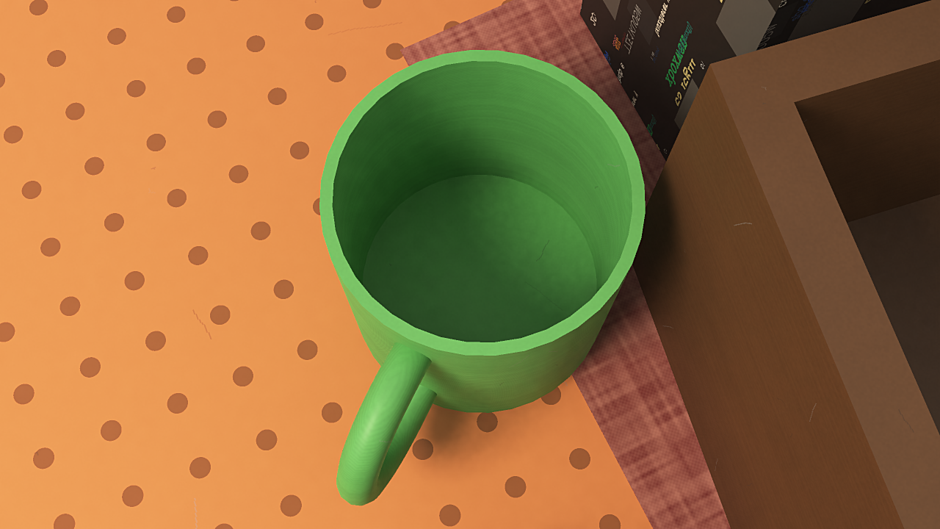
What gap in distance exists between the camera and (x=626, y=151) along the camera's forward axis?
0.840ft

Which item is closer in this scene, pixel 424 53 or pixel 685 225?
pixel 685 225

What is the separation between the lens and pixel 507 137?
30.4cm

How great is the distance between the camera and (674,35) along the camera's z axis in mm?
289

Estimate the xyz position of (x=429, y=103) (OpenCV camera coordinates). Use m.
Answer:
(-0.010, -0.041, 0.280)

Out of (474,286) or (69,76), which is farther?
(69,76)

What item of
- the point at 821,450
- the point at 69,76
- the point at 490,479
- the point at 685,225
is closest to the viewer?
the point at 821,450

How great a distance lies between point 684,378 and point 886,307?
6.7 cm

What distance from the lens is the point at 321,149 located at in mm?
341

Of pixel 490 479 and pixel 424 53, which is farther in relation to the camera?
pixel 424 53

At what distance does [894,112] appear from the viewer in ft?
0.79

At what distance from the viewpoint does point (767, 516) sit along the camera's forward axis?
268 millimetres

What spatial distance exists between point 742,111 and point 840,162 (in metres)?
0.06

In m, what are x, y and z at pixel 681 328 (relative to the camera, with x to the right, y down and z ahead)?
(0.057, 0.017, 0.295)

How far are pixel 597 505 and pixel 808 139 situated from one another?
138mm

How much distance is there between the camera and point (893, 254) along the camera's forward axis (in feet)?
1.07

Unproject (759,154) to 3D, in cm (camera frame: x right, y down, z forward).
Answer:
(5.6, -2.1, 21.0)

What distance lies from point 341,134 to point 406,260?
0.07 m

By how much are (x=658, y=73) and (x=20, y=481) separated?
8.51 inches

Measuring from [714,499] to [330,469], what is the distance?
11.0 cm

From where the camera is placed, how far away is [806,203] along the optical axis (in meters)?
0.21

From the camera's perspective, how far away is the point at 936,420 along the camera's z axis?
312 mm

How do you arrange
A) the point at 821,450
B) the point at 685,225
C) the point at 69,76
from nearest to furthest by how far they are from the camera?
1. the point at 821,450
2. the point at 685,225
3. the point at 69,76
